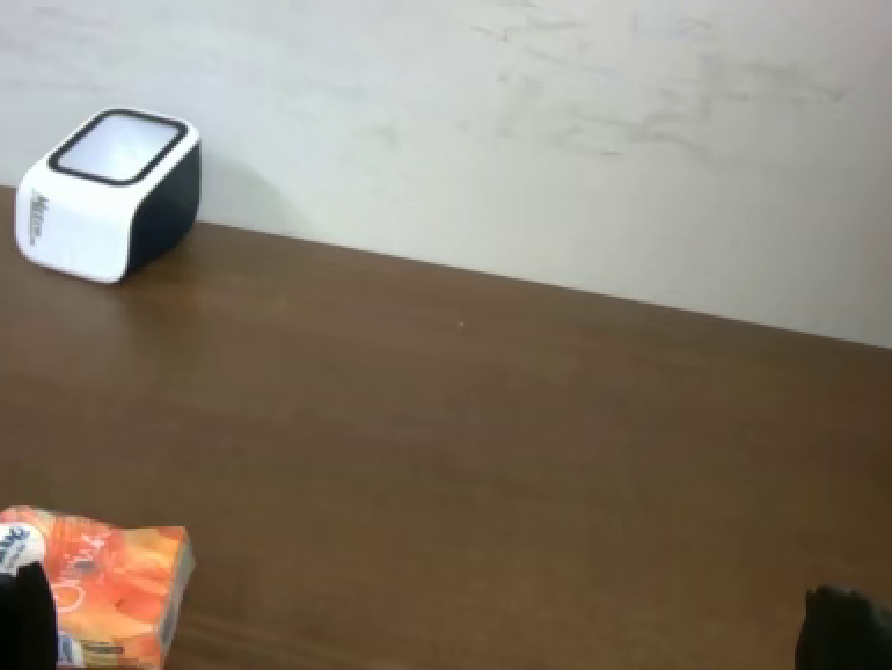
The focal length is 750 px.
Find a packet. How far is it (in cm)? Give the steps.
Location: (119, 569)
Edges: (63, 664), (83, 517)
Apparent size = √((83 − 63)² + (664 − 517)²) = 148 px
Physical size ≈ 5.4 cm
Distance from the camera = focal length × physical size / apparent size = 750 × 5.4 / 148 = 27.4 cm
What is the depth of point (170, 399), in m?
0.416
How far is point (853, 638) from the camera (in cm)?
8.2
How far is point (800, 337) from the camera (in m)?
0.607
